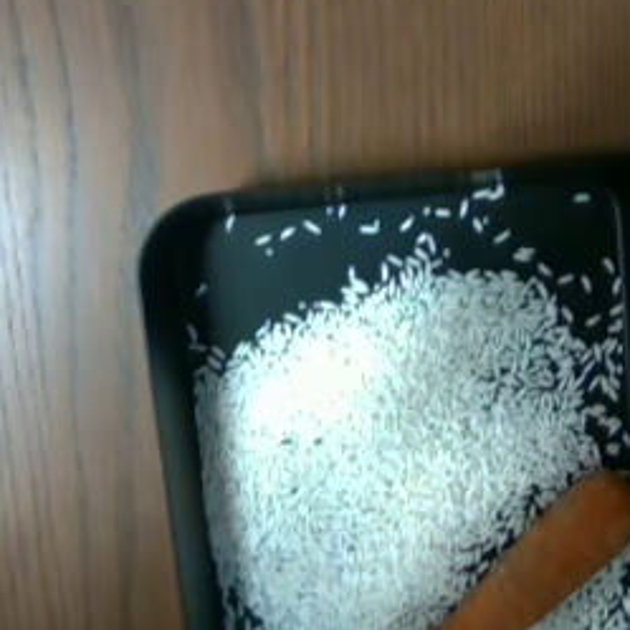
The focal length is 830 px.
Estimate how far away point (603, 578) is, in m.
0.33
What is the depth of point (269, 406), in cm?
30.6
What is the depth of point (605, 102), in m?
0.31
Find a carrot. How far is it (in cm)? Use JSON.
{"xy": [588, 525], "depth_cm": 29.9}
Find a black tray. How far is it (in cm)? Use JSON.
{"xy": [611, 206], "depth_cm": 31.1}
